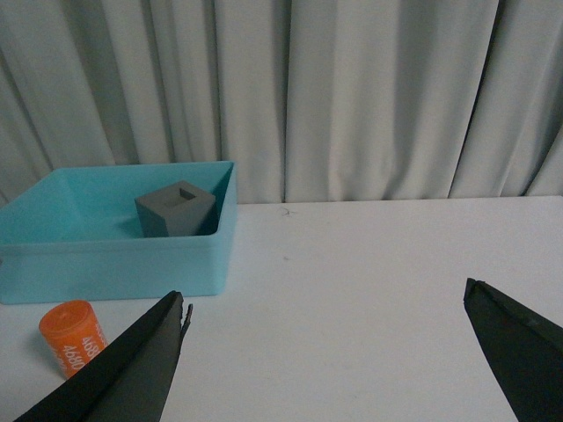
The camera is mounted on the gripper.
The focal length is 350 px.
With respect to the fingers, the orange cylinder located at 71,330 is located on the left.
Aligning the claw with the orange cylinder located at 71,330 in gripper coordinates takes 0.21 m to the left and 0.19 m down.
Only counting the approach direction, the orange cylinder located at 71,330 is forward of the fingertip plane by 0.15 m.
